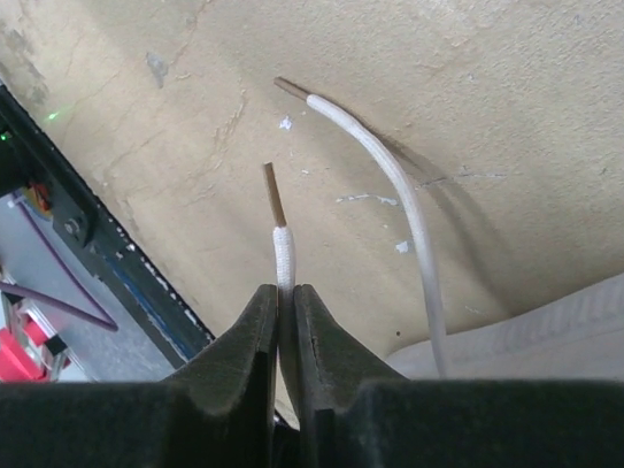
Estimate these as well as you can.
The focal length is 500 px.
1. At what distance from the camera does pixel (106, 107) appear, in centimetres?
30.5 centimetres
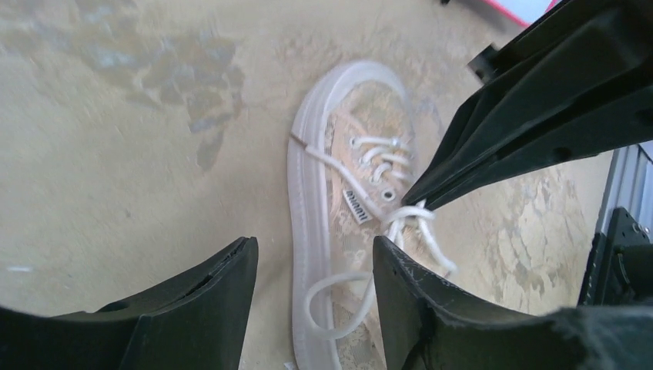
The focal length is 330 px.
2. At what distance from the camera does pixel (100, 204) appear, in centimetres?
19.0 centimetres
